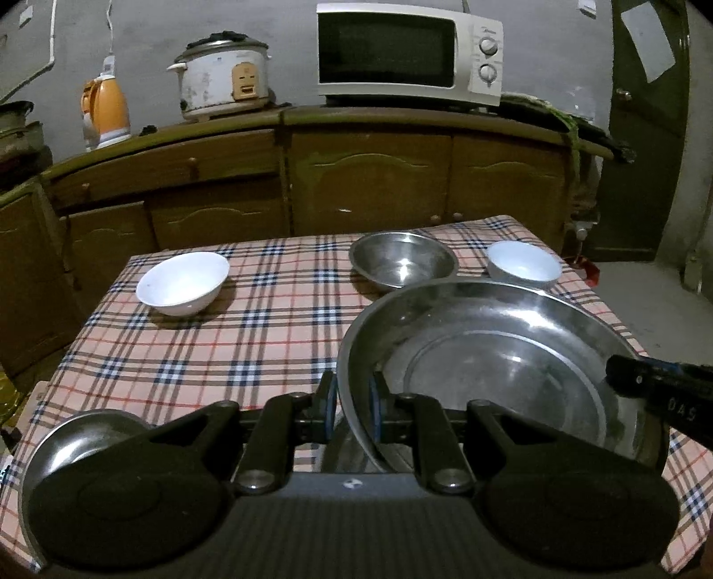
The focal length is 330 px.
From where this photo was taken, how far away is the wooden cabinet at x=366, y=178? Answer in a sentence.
The distance between the camera and the wooden cabinet at x=366, y=178 comes out to 28.6 inches.
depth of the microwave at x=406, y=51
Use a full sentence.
Looking through the camera, the microwave at x=406, y=51 is about 24.2 inches away.
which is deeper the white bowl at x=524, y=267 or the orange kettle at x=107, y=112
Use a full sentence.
Of the white bowl at x=524, y=267 and the orange kettle at x=107, y=112, the more distant from the viewpoint is the orange kettle.
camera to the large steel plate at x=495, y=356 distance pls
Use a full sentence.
Seen from the camera, the large steel plate at x=495, y=356 lies at a depth of 8.4 inches.
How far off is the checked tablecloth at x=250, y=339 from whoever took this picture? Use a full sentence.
The camera sees the checked tablecloth at x=250, y=339 at a depth of 16.6 inches.
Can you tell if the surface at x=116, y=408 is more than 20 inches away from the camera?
No
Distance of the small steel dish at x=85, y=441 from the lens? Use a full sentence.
Measured from the camera, the small steel dish at x=85, y=441 is 10.1 inches away.
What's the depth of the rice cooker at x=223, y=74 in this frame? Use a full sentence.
The rice cooker at x=223, y=74 is at a depth of 26.3 inches.
